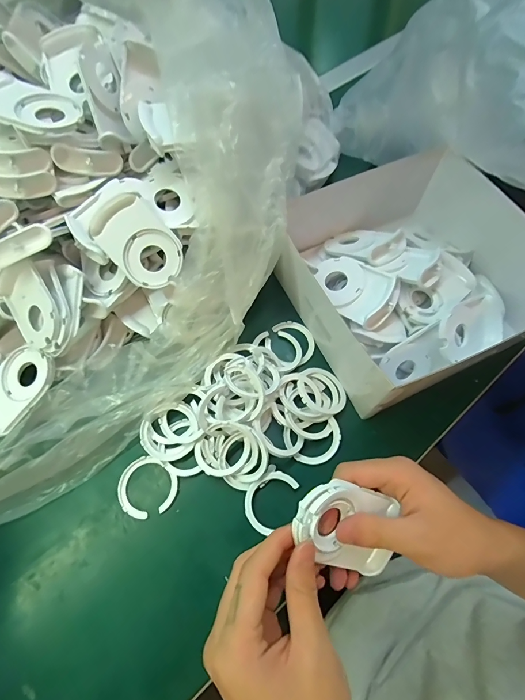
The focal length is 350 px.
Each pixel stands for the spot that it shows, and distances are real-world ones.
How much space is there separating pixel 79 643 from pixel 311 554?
0.658ft

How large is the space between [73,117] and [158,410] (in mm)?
268

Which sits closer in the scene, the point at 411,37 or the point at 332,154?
the point at 411,37

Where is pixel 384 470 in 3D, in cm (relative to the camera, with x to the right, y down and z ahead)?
(8.6, 8.5, 25.0)

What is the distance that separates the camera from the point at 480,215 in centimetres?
36.4

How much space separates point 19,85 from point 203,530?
16.50 inches

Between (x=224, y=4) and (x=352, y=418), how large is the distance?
43.1 centimetres

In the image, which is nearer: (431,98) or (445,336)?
(445,336)

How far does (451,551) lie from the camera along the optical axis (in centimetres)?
22.7

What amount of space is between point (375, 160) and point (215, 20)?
228 mm

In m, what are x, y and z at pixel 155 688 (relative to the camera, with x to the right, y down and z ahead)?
(-0.078, 0.245, 0.257)

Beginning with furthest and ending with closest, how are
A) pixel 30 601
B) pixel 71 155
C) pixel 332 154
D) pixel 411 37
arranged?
pixel 332 154 → pixel 411 37 → pixel 71 155 → pixel 30 601

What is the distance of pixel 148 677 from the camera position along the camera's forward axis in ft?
0.849

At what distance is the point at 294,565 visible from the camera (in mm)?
214

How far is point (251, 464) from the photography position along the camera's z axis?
305mm

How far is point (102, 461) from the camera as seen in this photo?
32.0cm

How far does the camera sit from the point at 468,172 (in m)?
0.346

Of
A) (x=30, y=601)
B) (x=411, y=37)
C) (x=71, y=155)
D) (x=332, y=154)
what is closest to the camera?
(x=30, y=601)

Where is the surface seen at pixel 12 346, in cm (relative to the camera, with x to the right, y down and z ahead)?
(-25.6, -0.4, 36.2)

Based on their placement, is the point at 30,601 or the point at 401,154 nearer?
the point at 30,601

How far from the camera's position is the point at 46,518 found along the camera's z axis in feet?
0.998

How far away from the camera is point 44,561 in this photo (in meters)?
0.291

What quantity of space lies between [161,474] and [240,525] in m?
0.084
